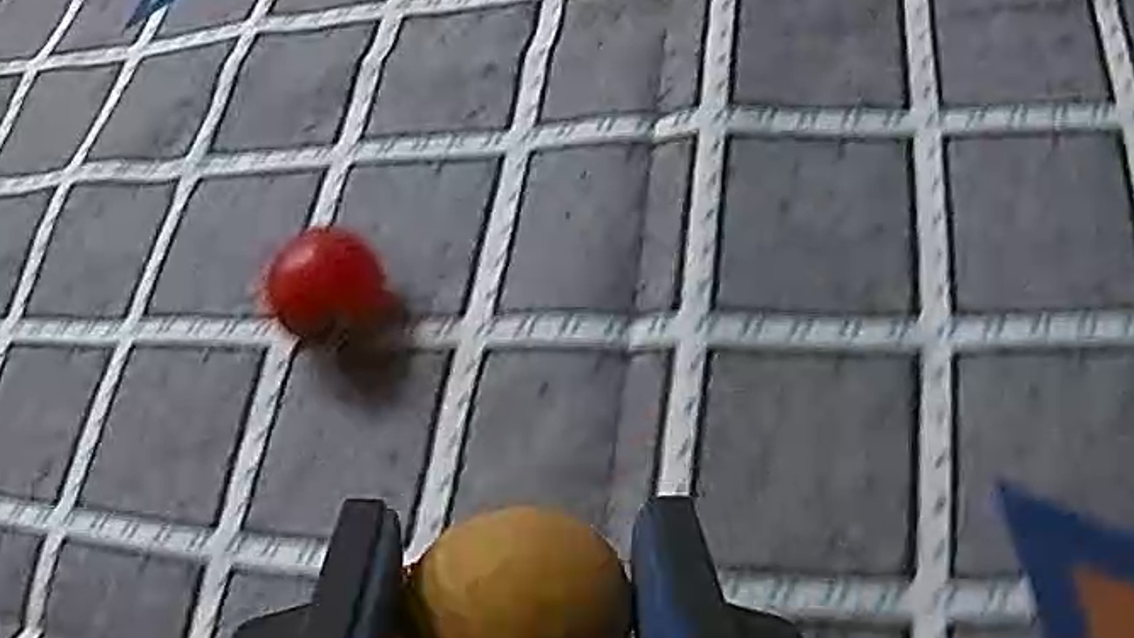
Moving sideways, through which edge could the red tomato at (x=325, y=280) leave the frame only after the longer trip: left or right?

right

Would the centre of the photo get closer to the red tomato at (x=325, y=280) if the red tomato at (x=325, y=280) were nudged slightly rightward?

yes

